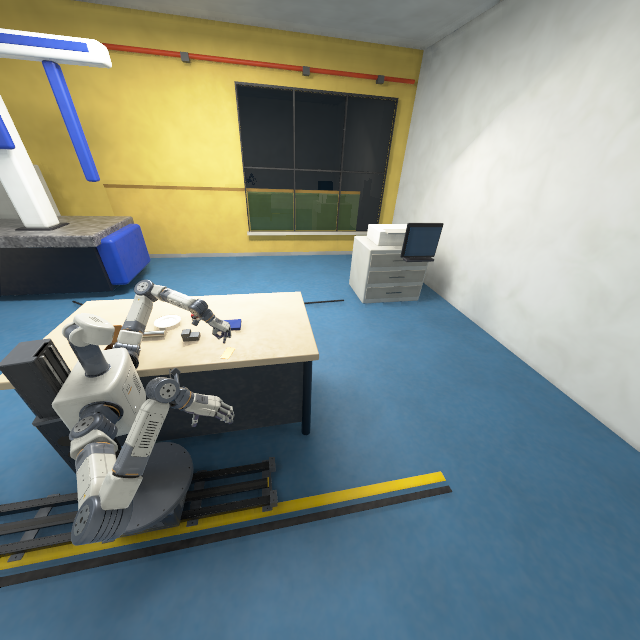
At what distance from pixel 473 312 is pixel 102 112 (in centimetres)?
602.8

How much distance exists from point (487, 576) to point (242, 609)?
4.011 feet

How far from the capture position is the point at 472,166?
10.984 feet

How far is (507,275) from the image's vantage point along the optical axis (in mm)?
2959

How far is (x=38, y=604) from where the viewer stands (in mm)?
1185

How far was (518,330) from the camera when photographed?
2871 millimetres

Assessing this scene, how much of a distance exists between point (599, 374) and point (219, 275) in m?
4.786

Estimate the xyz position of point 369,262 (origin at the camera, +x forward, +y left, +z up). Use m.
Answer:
(3.457, -0.657, 0.763)

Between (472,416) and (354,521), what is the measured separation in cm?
131.8

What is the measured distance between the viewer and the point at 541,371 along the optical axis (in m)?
2.653

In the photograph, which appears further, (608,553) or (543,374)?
(543,374)

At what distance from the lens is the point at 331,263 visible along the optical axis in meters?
5.181

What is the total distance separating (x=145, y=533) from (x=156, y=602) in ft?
1.046

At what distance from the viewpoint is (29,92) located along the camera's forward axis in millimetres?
3587

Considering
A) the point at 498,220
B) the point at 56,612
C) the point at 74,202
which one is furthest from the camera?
the point at 74,202

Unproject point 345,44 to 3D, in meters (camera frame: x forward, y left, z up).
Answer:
(3.942, -0.386, 4.167)

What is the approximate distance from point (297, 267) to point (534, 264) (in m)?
3.475

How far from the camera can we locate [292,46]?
384.3 cm

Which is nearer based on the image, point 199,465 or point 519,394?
point 199,465

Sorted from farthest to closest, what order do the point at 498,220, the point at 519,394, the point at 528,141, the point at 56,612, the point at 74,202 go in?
1. the point at 74,202
2. the point at 498,220
3. the point at 528,141
4. the point at 519,394
5. the point at 56,612

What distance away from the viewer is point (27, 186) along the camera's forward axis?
9.915ft

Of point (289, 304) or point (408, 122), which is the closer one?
point (289, 304)

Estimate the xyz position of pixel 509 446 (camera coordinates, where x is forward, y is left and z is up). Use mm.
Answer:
(1962, -1427, -952)
